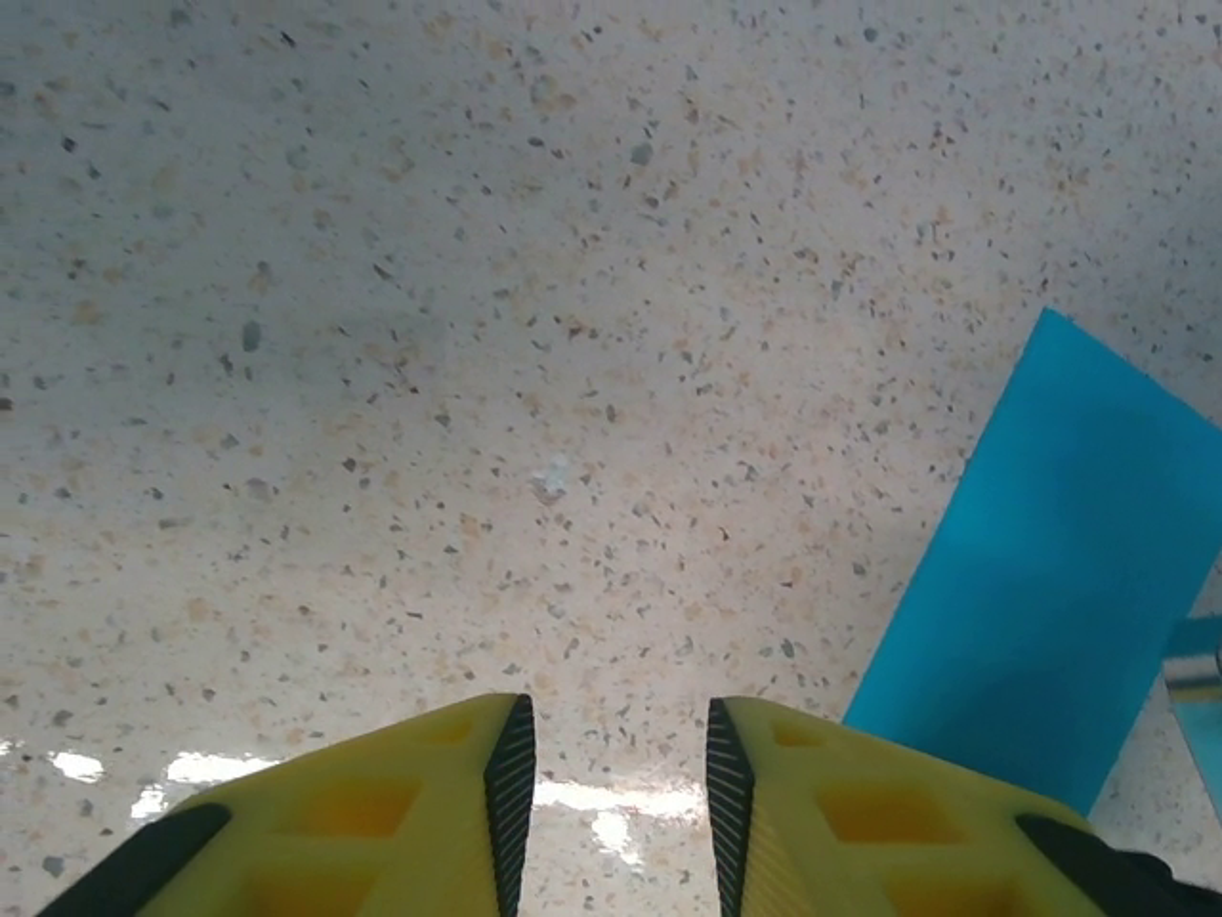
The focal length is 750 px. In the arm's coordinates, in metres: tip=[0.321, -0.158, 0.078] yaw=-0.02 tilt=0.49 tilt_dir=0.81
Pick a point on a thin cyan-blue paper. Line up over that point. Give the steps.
Thin cyan-blue paper: pixel (1075, 543)
Where the gripper would land: (512, 585)
Gap right in the image: about 0.157 m
Gap up in the image: about -0.003 m
Image right, in the arm's axes = (cos(yaw), sin(yaw)) = (cos(-0.02), sin(-0.02)) = (1.000, -0.020)
Image up, in the arm's axes = (-sin(yaw), cos(yaw)) = (0.020, 1.000)
Move = gap right * image right + gap up * image up = 0.157 * (1.000, -0.020) + (-0.003) * (0.020, 1.000) = (0.157, -0.006) m
New position = tip + move = (0.321, -0.158) + (0.157, -0.006) = (0.478, -0.164) m
Length of the move = sqrt(0.157^2 + (-0.006)^2) = 0.157 m
Lined up before moving (within 0.02 m)? 0.157 >= 0.02, so no
